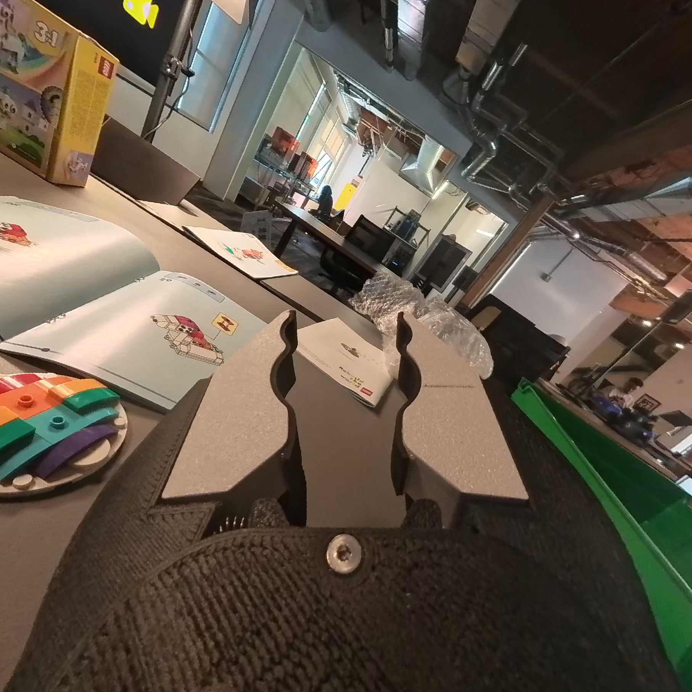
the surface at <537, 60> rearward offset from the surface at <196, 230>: 254 cm
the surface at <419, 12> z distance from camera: 283 cm
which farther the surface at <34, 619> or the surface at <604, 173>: the surface at <604, 173>
